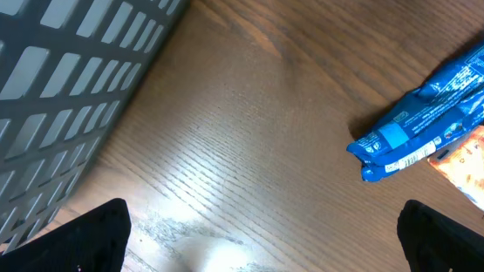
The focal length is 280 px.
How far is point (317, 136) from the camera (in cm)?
28.4
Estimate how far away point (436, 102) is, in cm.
25.8
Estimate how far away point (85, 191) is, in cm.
29.4
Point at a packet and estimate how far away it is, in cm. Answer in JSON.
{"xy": [439, 112], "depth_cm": 25.3}
